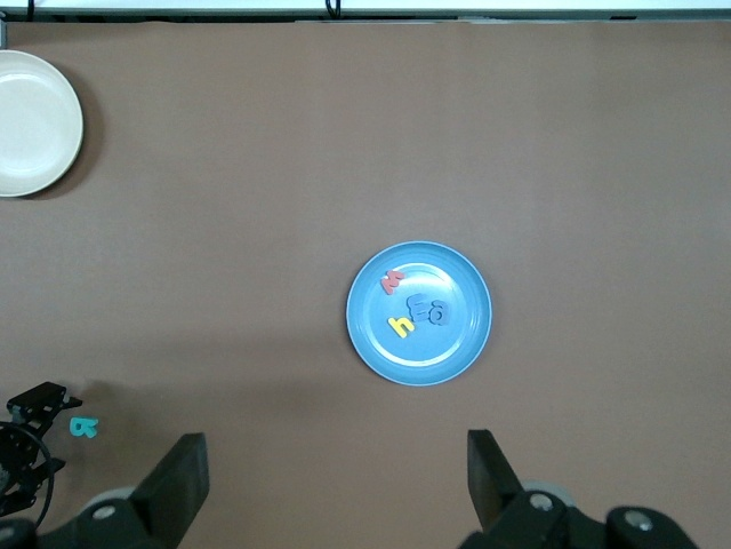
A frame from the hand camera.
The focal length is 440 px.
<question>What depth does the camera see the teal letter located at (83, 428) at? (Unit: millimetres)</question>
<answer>Maybe 611 millimetres.</answer>
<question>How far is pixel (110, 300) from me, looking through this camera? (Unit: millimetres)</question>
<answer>621 millimetres.</answer>
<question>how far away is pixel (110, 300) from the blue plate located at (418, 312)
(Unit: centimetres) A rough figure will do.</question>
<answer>The distance is about 44 centimetres.</answer>
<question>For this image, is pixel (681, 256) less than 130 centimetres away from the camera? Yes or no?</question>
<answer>yes</answer>
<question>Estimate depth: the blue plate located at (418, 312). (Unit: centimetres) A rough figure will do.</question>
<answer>The camera is 62 centimetres from the blue plate located at (418, 312).</answer>
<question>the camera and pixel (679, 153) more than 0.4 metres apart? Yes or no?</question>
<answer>yes</answer>
